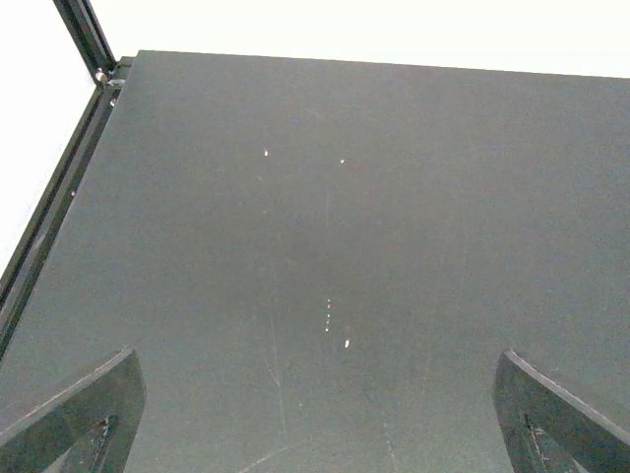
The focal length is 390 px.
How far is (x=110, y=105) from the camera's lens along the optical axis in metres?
0.49

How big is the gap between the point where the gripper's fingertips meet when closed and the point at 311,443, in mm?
226

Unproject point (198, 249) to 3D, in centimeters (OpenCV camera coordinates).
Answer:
(-11.2, 1.0, 36.9)

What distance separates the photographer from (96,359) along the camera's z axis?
1.027 ft

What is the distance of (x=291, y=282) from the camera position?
0.35m

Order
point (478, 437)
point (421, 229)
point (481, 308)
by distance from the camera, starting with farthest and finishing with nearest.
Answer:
point (421, 229) > point (481, 308) > point (478, 437)

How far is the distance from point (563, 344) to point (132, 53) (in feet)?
2.04

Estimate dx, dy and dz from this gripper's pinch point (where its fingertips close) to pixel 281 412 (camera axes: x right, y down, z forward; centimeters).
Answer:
(-2.7, 10.0, 20.2)

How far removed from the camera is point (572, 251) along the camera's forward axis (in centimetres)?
38.5

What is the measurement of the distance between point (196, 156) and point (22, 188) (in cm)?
19.3

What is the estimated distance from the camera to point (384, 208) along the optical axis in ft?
1.32

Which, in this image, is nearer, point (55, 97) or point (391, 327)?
point (391, 327)

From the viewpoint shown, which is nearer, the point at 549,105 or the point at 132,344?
the point at 132,344

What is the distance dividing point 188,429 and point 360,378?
0.14 m

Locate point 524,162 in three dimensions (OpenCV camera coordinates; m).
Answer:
(0.242, -0.090, 0.446)

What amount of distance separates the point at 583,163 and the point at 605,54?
186 mm

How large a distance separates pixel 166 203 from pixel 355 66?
0.32m

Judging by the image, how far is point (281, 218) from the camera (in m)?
0.39

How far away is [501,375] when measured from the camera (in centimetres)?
9.2

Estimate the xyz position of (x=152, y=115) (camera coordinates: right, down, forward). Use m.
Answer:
(-0.196, -0.148, 0.461)

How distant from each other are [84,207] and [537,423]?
1.393 feet

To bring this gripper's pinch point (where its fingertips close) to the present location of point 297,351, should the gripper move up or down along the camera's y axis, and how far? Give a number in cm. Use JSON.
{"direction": "down", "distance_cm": 6.0}

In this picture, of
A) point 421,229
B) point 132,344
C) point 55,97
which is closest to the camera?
point 132,344

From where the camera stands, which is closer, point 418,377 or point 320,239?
point 418,377

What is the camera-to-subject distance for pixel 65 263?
14.02 inches

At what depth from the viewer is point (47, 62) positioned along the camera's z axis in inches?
17.65

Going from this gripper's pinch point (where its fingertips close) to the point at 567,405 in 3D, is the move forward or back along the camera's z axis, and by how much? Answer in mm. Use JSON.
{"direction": "back", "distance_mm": 28}
